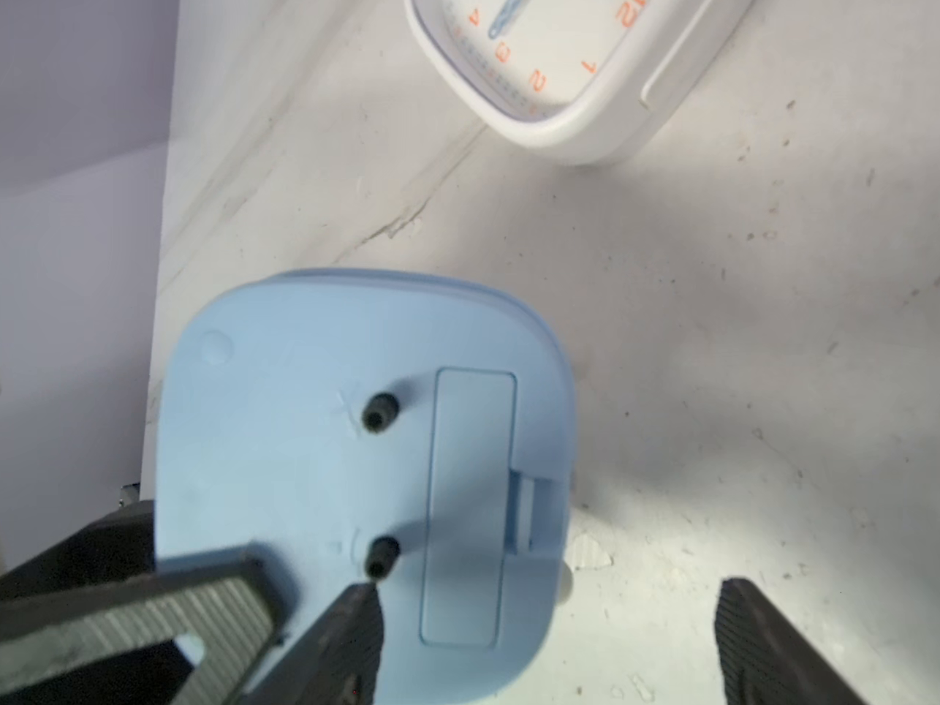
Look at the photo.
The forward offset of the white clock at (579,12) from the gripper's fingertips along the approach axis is 9 centimeters.
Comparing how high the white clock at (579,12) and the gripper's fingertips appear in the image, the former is higher.
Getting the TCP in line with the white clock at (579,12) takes 1 centimeter right and 10 centimeters up.
